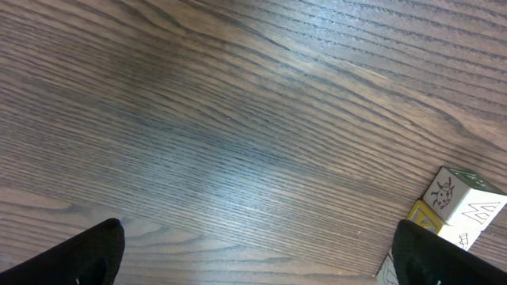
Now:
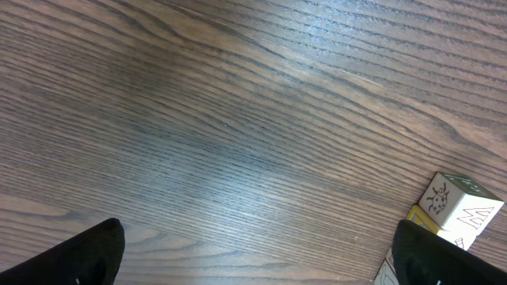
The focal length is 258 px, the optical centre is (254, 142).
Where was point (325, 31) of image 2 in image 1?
[331, 22]
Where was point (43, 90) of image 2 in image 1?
[44, 82]
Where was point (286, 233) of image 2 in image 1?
[288, 228]
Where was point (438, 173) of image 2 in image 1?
[443, 168]
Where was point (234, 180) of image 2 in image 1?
[237, 174]
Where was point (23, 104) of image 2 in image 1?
[24, 96]
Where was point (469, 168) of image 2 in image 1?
[474, 162]
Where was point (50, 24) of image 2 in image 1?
[50, 14]
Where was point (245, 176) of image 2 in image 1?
[248, 170]
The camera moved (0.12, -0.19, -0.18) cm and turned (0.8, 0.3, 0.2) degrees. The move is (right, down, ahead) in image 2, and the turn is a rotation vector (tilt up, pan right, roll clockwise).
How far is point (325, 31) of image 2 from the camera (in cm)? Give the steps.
Same point in image 1: (331, 22)
Lens distortion: small
Without the rotation = (331, 22) rotated by (-0.8, -0.3, -0.2) degrees = (329, 26)
Parallax in y = 26 - 31 = -5 px, too small to triangulate
Estimated depth ~ 14.9 cm
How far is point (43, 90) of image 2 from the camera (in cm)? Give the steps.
Same point in image 1: (44, 82)
Lens distortion: small
Without the rotation = (44, 82) rotated by (-0.8, -0.3, -0.2) degrees = (42, 86)
Parallax in y = 86 - 90 = -4 px, too small to triangulate
Estimated depth ~ 15.8 cm
